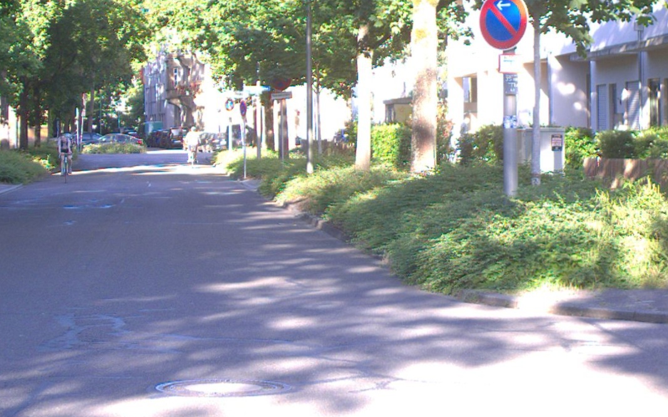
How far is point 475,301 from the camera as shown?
1817 centimetres

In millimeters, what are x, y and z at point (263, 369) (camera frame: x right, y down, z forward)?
(-425, 960, 12898)

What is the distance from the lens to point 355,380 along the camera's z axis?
1237 centimetres

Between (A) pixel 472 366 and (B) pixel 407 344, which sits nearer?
(A) pixel 472 366

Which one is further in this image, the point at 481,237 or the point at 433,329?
the point at 481,237

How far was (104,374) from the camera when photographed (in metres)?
12.6

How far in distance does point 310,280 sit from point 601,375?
8294mm

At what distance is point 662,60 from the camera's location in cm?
5285

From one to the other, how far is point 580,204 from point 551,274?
51.1 inches

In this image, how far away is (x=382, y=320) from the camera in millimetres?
16024

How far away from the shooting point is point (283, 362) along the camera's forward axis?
524 inches

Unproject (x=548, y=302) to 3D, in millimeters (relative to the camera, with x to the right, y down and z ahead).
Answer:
(1834, 802, 18417)

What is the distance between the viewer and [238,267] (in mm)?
22274

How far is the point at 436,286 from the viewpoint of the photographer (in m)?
20.1

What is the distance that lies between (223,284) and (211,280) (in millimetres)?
213

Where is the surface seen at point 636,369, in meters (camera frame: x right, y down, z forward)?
(1.79, 0.95, 12.74)

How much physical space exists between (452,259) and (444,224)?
1650 millimetres

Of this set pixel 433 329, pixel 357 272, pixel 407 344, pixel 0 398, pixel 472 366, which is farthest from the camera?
pixel 357 272

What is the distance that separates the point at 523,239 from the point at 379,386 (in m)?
7.97

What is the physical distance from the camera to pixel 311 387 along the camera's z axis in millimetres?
12031

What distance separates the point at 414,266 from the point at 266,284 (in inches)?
116

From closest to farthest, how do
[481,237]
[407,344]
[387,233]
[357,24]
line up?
[407,344]
[481,237]
[387,233]
[357,24]

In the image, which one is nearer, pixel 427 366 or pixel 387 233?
pixel 427 366
